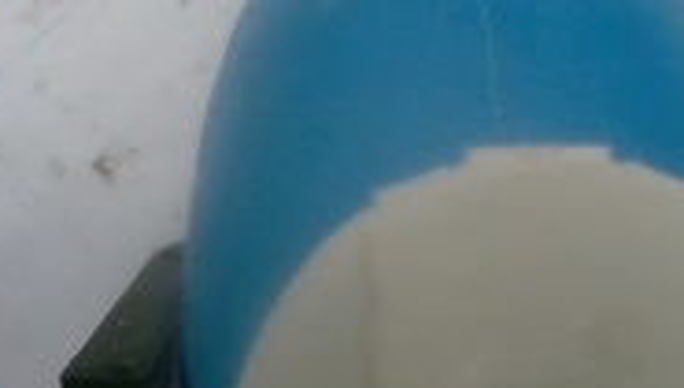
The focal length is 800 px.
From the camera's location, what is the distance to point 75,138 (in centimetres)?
23.2

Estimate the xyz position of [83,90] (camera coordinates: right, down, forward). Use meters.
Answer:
(-0.073, -0.029, 0.232)

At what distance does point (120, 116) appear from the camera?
23.1cm

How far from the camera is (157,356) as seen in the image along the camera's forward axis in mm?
86

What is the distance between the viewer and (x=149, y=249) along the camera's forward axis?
22.9 centimetres

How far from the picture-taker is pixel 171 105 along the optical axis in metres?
0.230

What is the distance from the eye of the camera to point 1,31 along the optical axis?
234mm

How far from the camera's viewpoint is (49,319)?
0.230 m

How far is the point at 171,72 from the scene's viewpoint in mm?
230

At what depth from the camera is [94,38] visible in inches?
9.15
